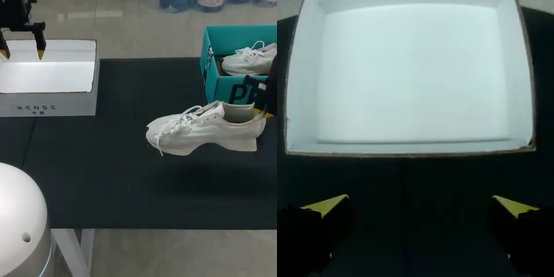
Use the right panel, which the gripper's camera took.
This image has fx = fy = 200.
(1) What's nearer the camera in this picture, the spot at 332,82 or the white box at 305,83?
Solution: The white box at 305,83 is the nearer one.
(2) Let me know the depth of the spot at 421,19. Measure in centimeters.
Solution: 33.3 cm, roughly.
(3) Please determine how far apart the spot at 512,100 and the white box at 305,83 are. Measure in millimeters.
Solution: About 370 mm, straight-line.
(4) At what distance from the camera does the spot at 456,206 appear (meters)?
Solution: The camera is 0.357 m from the spot at 456,206.
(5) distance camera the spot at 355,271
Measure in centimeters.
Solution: Estimated at 37.9 cm.
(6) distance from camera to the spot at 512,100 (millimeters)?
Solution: Maybe 312 mm.
